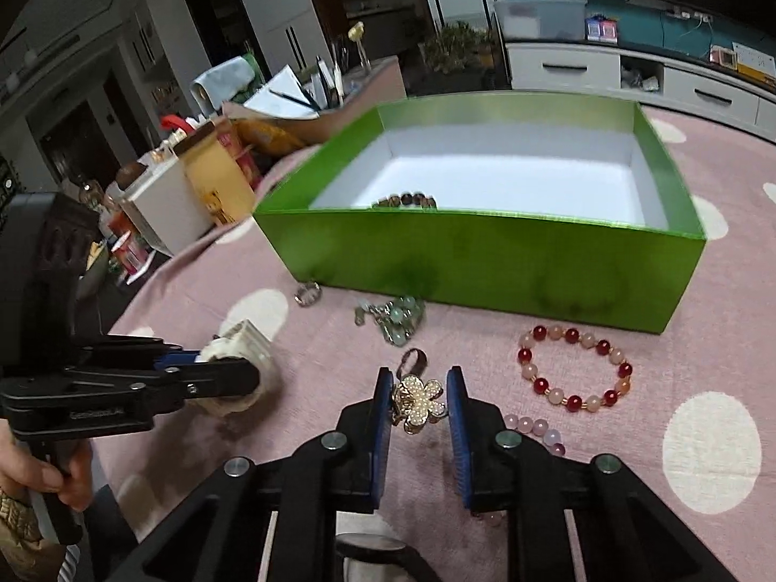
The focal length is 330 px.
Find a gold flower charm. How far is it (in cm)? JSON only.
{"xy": [416, 405], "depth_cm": 12.0}
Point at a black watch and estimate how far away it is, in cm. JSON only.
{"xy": [369, 548], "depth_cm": 9.9}
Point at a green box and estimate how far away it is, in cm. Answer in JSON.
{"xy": [624, 275], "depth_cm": 13.8}
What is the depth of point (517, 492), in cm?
6.2
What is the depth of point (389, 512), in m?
0.13
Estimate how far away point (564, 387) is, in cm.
15.6
